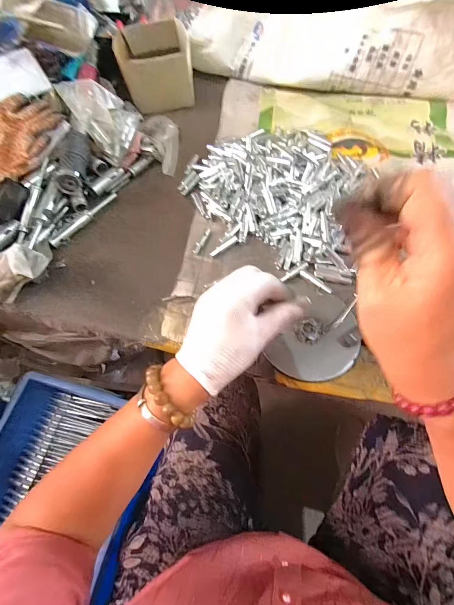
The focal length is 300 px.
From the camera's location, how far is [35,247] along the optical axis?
0.448 meters

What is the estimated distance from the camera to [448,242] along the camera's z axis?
152mm

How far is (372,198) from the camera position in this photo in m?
0.175

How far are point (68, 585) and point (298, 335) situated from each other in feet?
1.006

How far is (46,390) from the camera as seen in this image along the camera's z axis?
23.68 inches

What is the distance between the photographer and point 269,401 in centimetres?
77.1

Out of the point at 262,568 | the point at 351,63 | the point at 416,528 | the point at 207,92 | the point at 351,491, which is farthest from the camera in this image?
the point at 207,92

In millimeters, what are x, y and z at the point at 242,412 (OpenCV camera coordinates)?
(23, 166, 446)

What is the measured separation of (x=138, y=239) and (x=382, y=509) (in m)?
0.528

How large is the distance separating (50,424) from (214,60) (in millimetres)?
837

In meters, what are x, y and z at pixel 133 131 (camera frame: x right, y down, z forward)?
(-0.172, -0.315, 0.545)

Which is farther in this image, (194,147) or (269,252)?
(194,147)

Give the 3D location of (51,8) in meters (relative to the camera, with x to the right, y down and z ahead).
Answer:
(-0.305, -0.510, 0.515)

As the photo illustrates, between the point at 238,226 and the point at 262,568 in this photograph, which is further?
the point at 238,226

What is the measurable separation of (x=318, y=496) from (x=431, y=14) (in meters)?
0.964

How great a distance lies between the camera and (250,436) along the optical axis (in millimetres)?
453

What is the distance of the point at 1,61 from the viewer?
0.494 m

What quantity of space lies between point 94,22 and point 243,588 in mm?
886

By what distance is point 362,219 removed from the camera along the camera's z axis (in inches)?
7.15

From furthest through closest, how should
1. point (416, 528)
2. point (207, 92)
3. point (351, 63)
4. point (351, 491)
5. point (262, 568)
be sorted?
1. point (207, 92)
2. point (351, 63)
3. point (351, 491)
4. point (416, 528)
5. point (262, 568)

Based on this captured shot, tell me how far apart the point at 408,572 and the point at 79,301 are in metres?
0.548

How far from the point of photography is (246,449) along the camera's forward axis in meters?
0.443

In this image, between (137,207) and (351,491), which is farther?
(137,207)
